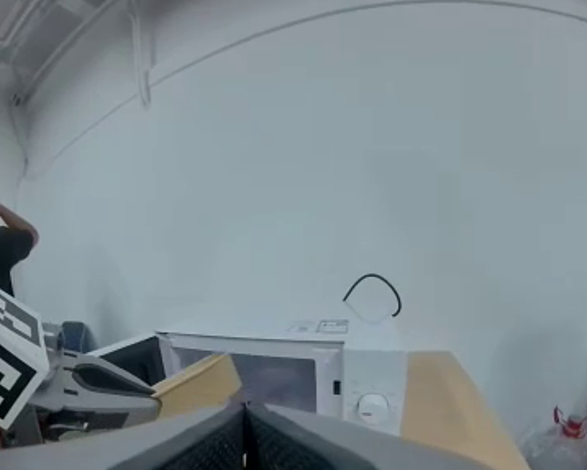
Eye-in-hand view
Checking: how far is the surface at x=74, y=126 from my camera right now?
approximately 1.250 m
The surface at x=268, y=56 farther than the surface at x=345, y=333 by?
approximately 0.612 m
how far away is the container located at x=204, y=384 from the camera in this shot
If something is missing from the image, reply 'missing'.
approximately 0.230 m
